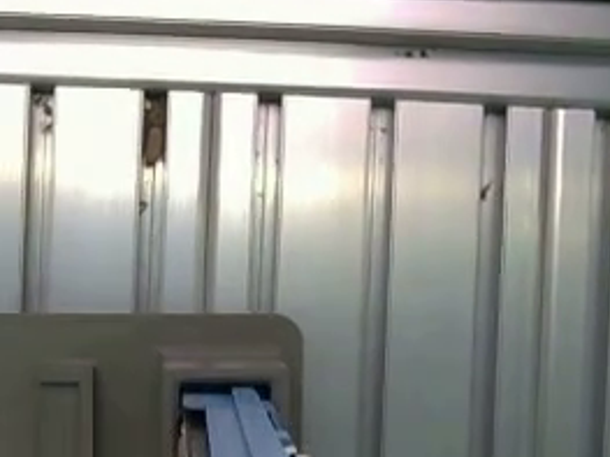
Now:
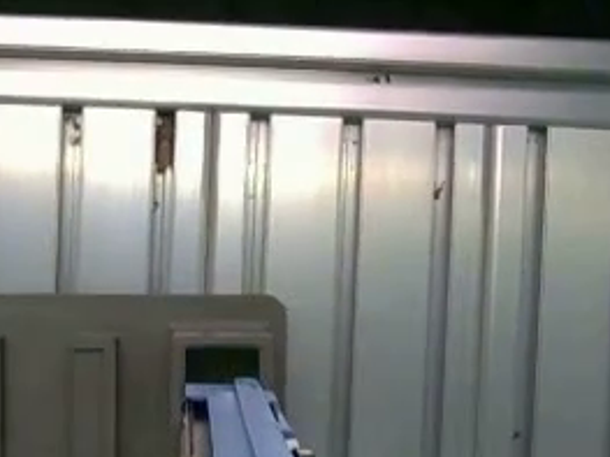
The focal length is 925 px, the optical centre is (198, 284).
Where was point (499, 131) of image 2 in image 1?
[561, 116]
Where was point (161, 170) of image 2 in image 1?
[150, 164]
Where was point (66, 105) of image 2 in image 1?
[34, 84]
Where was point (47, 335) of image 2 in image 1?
[9, 365]
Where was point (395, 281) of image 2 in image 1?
[434, 299]
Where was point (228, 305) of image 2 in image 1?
[231, 326]
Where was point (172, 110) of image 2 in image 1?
[164, 90]
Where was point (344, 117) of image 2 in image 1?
[372, 98]
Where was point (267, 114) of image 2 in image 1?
[279, 95]
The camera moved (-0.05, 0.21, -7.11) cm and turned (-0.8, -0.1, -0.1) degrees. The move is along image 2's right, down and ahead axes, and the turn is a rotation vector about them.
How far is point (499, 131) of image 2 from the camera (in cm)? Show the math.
Match in image 1: (561, 116)
Lens distortion: small
With the camera's turn undone = (561, 116) rotated by (0.8, 0.1, 0.1) degrees = (564, 103)
Parallax in x = 564 - 499 = 65 px
Pixels from centre = 564 - 198 = 366 px
Depth = (focal length · move right - pixels from centre · move ahead) / parallax = (925 · (-0.05) - 366 · (-7.11)) / 65 = (-46.25 - (-2602.26)) / 65 = 2556.01 / 65 = 39.3 cm
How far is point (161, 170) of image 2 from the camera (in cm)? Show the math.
Match in image 1: (150, 164)
Lens distortion: small
With the camera's turn undone = (150, 164) rotated by (0.8, 0.1, 0.1) degrees = (152, 151)
Parallax in y = 151 - 170 = -19 px
Pixels from centre = 151 - 284 = -133 px
Depth = (focal length · move down - pixels from centre · move ahead) / parallax = (925 · 0.21 - (-133) · (-7.11)) / (-19) = (194.25 - 945.63) / (-19) = -751.38 / (-19) = 39.5 cm
